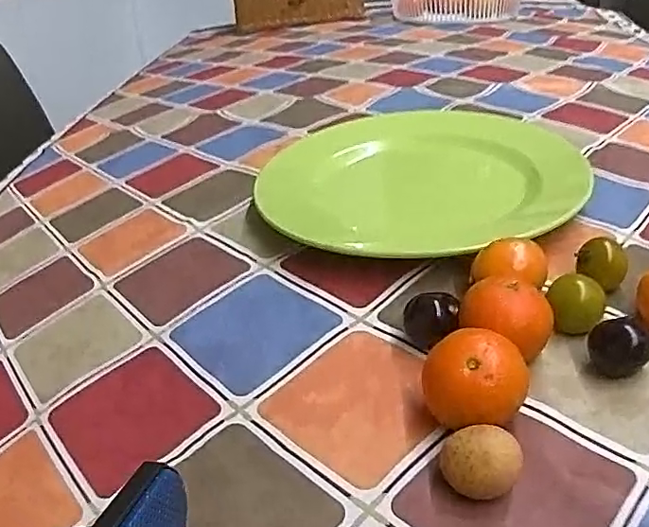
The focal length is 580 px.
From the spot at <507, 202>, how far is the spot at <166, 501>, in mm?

I'd say 304mm.

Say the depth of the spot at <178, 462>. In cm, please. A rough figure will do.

About 22cm.

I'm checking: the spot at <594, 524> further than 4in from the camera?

yes

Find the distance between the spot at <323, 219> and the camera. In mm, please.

Roughly 349mm.

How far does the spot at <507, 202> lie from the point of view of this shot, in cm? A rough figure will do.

Looks like 36cm.

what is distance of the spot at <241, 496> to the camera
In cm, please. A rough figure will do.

Somewhere near 20cm.

